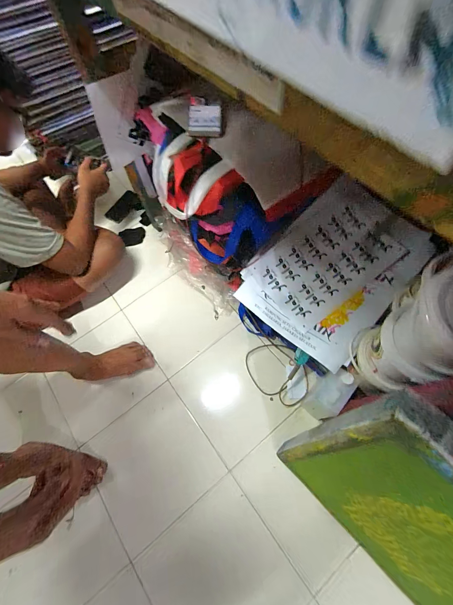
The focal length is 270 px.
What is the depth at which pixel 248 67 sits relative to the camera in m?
0.22

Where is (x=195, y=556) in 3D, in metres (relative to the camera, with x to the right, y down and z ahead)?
(-0.115, 0.955, 1.003)

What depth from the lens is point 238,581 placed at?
2.761 ft

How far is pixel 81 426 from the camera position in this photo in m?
0.78

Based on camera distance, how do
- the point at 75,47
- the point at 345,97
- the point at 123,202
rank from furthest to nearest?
1. the point at 123,202
2. the point at 75,47
3. the point at 345,97

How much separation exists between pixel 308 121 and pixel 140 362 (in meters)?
0.76

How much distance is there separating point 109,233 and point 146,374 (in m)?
0.50

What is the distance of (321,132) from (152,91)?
695 millimetres

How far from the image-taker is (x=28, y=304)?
0.40m

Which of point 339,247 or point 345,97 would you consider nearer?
point 345,97

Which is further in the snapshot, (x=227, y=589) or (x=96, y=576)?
(x=227, y=589)

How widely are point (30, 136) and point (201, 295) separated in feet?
2.97

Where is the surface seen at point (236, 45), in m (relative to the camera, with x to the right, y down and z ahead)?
(0.004, -0.113, 0.118)

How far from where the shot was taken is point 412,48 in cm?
7.0

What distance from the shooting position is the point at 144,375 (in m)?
0.84

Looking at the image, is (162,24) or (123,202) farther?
(123,202)

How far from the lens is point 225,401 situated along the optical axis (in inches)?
31.31

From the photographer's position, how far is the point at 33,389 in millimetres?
821

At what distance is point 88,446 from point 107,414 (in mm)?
91

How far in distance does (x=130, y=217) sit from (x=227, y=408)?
848mm

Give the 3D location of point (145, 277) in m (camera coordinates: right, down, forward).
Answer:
(-0.295, -0.092, 0.972)

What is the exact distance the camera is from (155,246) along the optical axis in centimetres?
104.1

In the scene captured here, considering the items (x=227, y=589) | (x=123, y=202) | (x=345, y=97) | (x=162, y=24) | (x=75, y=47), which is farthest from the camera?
(x=123, y=202)
